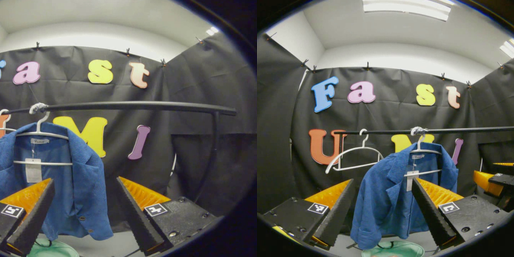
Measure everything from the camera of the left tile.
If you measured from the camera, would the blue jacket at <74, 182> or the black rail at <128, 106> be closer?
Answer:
The black rail.
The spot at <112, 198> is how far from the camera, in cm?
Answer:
88.3 cm.
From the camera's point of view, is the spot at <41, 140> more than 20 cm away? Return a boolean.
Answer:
True
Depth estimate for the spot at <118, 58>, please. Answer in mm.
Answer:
925 mm.
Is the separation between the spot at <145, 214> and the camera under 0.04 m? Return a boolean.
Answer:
False
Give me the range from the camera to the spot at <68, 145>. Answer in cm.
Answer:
31.1 cm.
